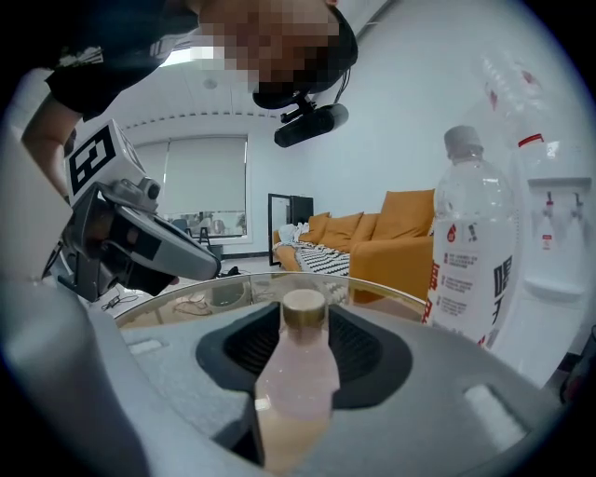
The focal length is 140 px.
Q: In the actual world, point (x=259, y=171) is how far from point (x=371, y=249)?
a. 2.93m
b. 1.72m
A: a. 2.93m
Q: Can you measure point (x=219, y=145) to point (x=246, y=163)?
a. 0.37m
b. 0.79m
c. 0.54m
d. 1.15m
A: b. 0.79m
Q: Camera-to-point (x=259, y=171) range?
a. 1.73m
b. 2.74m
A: b. 2.74m
